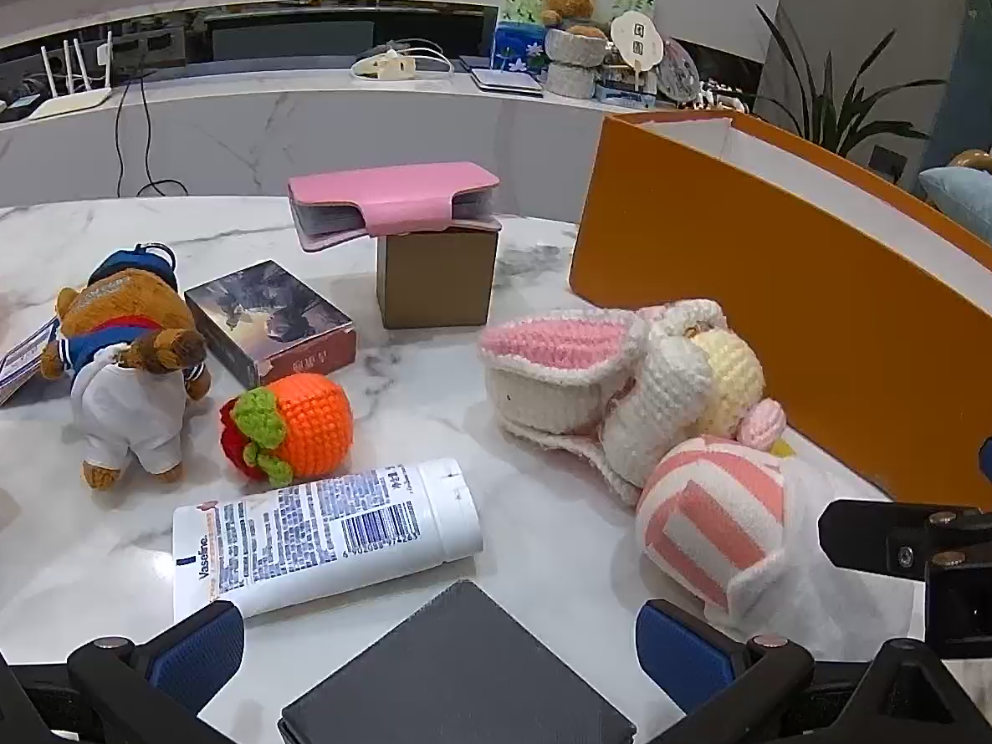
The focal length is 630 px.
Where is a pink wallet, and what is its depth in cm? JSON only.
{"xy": [392, 205], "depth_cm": 27.0}
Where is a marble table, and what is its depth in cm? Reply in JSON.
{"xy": [49, 577], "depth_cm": 20.4}
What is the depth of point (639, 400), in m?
0.216
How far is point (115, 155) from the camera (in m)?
1.172
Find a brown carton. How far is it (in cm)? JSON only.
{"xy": [438, 276], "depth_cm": 31.3}
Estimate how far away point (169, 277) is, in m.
0.281
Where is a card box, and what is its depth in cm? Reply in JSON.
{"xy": [271, 322], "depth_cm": 29.1}
